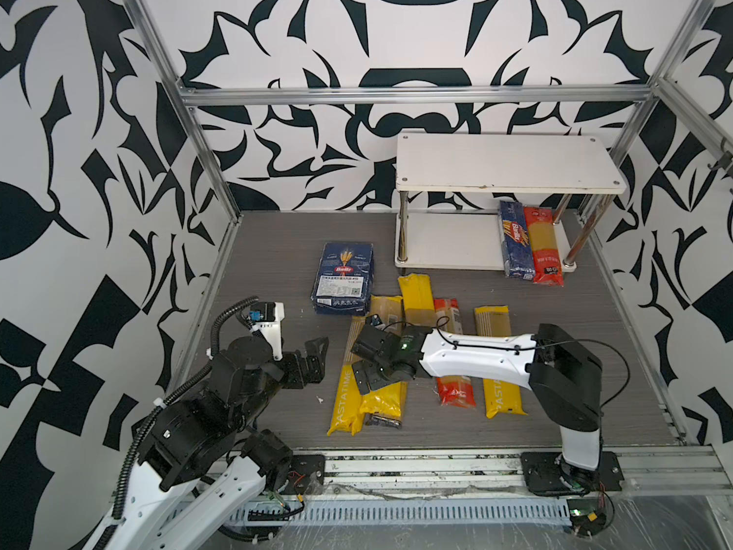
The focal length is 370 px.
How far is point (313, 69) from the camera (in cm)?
91.7
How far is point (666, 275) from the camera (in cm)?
91.4
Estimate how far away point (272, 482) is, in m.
0.66
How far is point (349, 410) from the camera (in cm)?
79.0
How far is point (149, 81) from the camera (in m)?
0.88
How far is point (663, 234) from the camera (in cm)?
92.7
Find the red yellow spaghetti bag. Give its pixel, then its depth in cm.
(545, 258), 98.4 cm
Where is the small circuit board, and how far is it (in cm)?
(591, 514), 71.3 cm
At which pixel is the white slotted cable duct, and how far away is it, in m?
(525, 514), 0.712 m
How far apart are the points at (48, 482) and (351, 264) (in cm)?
68.7
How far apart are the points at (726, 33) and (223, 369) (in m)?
1.12
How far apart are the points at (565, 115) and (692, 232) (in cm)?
43.3
